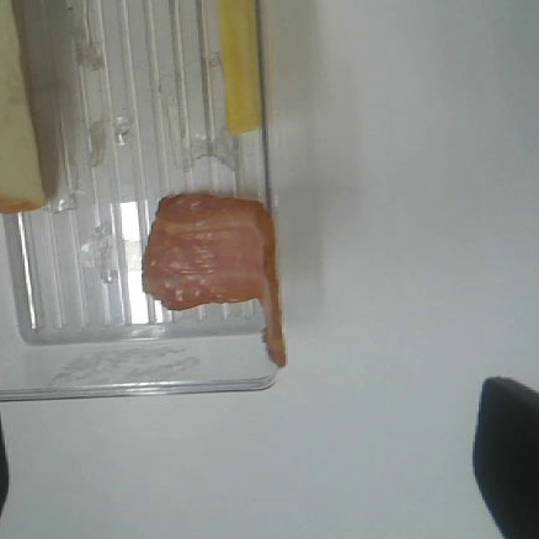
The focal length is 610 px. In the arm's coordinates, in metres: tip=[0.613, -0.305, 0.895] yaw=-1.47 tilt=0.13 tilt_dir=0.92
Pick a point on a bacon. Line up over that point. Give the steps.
Bacon: at (211, 245)
Going straight down, the gripper lands at: (252, 265)
Error right in the image: about -0.018 m
Error up in the image: about 0.004 m
Image right, in the arm's axes = (cos(yaw), sin(yaw)) = (cos(-1.47), sin(-1.47)) = (0.101, -0.995)
Image up, in the arm's axes = (-sin(yaw), cos(yaw)) = (0.995, 0.101)
Move = error right * image right + error up * image up = -0.018 * (0.101, -0.995) + 0.004 * (0.995, 0.101) = (0.002, 0.018) m
Goal = tip + move = (0.613, -0.305) + (0.002, 0.018) = (0.615, -0.287) m
Distance to move = sqrt(0.002^2 + 0.018^2) = 0.018 m
Lined up before the move (within 0.02 m)? 0.018 < 0.02, so yes
